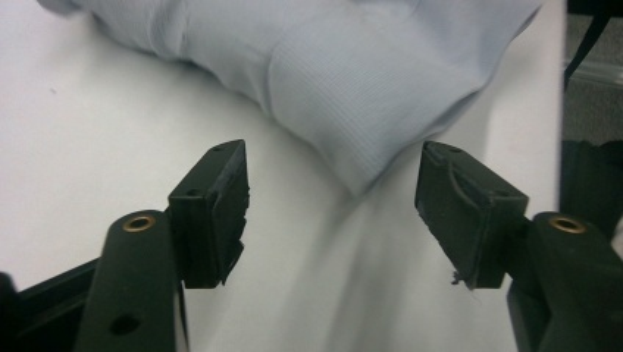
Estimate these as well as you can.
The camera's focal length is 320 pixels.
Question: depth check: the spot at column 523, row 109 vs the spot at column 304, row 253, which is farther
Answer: Looks like the spot at column 523, row 109.

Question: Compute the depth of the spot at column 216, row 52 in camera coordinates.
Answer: It's 6.3 in away.

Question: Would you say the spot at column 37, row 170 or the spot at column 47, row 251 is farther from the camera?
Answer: The spot at column 37, row 170 is more distant.

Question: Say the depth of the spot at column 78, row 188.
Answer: Looks like 6.3 in.

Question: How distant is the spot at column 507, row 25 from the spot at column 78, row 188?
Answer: 8.7 in or so.

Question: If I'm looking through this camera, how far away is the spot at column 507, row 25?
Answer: Close to 5.7 in.

